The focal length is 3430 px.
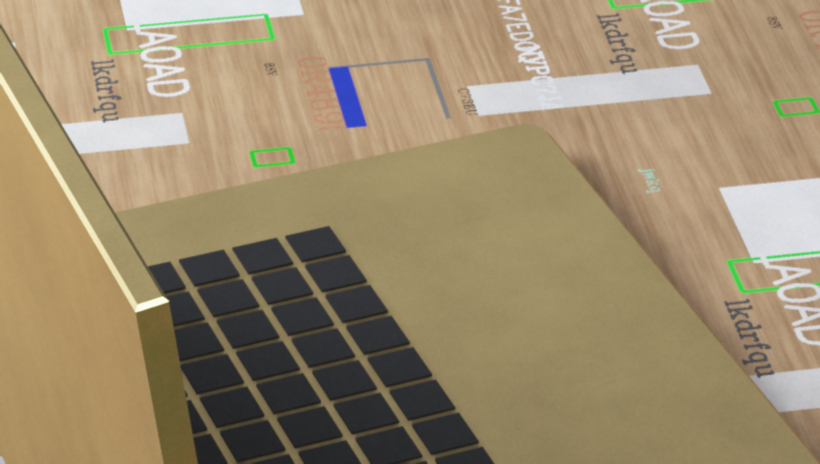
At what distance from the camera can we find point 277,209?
1178 mm

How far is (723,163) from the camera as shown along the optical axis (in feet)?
4.015

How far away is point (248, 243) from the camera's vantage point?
3.807 feet

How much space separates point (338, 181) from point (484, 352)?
0.113 metres

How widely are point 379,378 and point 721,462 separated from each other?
0.115m

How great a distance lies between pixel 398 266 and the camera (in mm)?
1149

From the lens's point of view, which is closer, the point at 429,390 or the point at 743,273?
the point at 429,390

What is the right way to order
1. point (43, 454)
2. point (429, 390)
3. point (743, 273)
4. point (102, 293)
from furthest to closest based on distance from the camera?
point (743, 273) > point (429, 390) > point (43, 454) > point (102, 293)

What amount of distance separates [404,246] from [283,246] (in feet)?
0.134

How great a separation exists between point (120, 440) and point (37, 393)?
118 millimetres

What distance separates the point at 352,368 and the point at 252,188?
0.113 meters

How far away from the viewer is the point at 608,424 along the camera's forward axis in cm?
107.6

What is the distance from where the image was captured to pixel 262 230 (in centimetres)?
116.7

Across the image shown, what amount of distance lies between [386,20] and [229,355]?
23.9 cm

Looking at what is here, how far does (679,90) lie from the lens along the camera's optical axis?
1.265 m

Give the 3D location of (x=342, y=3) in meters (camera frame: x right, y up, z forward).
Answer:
(-0.026, 0.088, 1.319)

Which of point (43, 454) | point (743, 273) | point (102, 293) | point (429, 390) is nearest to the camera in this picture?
point (102, 293)

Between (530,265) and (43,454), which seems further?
(530,265)

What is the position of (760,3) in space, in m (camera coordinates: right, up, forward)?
(0.135, 0.088, 1.319)

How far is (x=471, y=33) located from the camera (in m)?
1.300

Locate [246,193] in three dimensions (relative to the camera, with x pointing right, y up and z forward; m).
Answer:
(-0.057, 0.013, 1.186)

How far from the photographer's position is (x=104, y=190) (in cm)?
120.9

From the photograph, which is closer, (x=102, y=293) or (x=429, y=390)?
(x=102, y=293)
